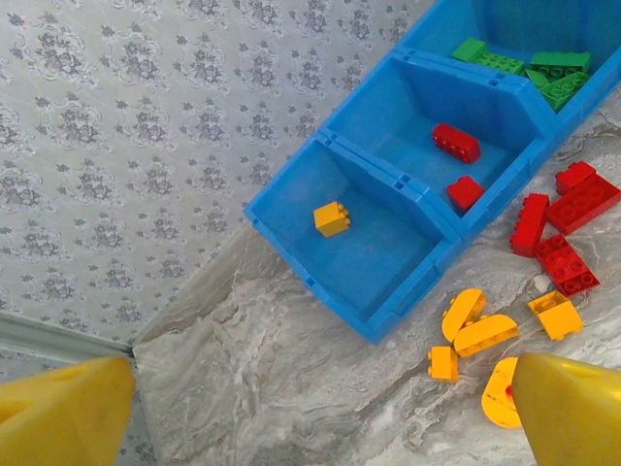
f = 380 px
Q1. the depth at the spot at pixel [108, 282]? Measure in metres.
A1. Roughly 0.632 metres from the viewpoint.

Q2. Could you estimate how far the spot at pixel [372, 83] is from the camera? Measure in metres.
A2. The spot at pixel [372, 83] sits about 0.521 metres away.

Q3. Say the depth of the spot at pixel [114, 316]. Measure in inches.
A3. Its depth is about 26.6 inches.

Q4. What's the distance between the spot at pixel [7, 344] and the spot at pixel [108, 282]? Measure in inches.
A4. It's about 6.2 inches.

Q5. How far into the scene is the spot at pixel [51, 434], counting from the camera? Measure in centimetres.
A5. 6.7 centimetres from the camera.

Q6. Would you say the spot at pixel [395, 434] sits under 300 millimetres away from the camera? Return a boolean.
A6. False

